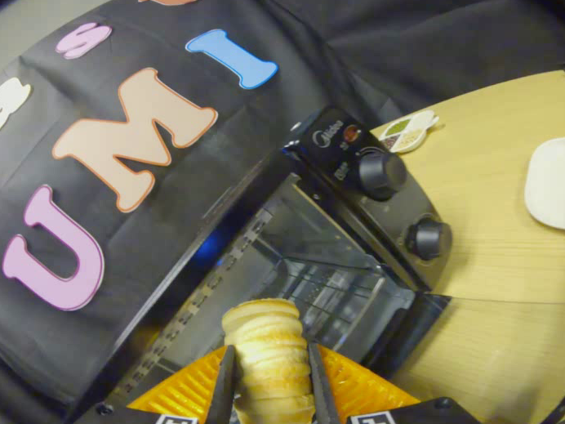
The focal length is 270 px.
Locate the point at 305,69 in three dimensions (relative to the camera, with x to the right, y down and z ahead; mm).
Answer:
(83, -571, 798)

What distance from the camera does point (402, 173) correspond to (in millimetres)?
175

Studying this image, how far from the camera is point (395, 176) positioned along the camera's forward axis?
0.549 ft

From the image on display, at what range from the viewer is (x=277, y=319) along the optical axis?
136 millimetres

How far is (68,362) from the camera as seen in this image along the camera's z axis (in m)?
0.441

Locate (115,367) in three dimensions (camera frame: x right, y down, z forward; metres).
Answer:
(-0.097, 0.099, 0.105)

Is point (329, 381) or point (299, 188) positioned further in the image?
point (299, 188)

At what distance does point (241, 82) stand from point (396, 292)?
0.759 metres

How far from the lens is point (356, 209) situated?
0.167 m

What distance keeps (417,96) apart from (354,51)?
0.279m

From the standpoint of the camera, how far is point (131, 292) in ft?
1.804

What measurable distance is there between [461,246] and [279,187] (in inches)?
7.78

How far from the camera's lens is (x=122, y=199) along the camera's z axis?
56.2cm

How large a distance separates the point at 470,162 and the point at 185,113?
0.651 meters

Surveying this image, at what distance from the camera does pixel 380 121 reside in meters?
0.928

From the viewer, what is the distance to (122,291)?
0.542m

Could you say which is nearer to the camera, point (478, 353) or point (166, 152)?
point (478, 353)

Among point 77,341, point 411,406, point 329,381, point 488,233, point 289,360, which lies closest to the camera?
point 411,406

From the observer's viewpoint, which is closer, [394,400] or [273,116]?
[394,400]

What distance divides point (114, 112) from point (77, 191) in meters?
0.256

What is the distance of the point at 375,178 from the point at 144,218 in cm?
57.2

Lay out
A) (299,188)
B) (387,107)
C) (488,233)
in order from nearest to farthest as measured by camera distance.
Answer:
(299,188) → (488,233) → (387,107)

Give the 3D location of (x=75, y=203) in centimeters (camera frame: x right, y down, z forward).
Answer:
(-50.4, -4.3, 51.3)
